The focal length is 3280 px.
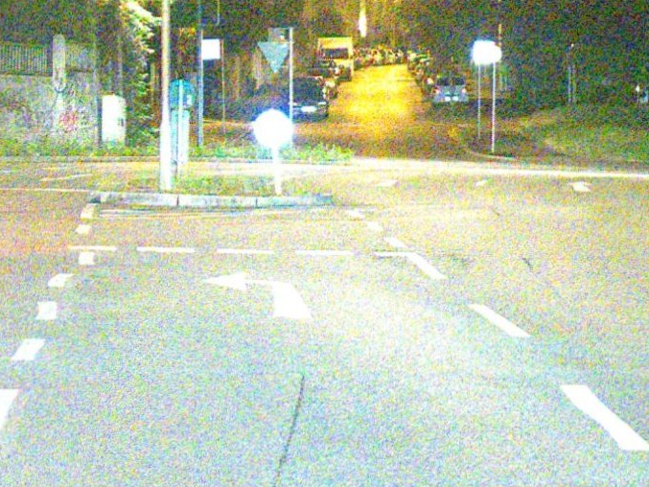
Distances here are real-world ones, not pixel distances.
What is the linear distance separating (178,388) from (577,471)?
3743 mm

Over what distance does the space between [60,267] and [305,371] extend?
8.87 m

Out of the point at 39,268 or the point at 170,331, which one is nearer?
the point at 170,331

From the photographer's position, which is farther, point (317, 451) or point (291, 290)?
point (291, 290)

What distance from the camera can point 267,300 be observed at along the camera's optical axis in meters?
22.9

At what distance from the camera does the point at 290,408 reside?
15432mm

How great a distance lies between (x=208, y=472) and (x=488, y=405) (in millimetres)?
3327

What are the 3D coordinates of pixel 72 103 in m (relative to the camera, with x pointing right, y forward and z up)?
(-5.57, 72.71, 3.09)

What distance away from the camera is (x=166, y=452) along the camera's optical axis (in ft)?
44.9

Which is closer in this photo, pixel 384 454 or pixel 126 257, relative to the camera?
pixel 384 454

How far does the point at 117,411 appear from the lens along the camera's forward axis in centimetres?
1542

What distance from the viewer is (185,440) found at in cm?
1418

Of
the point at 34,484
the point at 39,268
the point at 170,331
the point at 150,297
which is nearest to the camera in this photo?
the point at 34,484

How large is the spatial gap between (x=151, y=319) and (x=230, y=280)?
3.99 meters

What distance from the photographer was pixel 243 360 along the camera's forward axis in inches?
711

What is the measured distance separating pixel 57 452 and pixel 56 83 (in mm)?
58889

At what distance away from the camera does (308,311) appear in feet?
71.9

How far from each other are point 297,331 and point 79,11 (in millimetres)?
54185

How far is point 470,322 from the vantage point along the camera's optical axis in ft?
69.6

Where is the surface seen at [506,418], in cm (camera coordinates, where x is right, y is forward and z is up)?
(85, 1539, -81)

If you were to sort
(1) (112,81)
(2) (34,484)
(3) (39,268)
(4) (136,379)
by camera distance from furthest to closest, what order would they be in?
(1) (112,81) → (3) (39,268) → (4) (136,379) → (2) (34,484)

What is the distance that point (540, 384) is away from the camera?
1704 centimetres

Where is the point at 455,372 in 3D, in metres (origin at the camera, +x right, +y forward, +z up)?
(0.70, 17.61, -0.69)
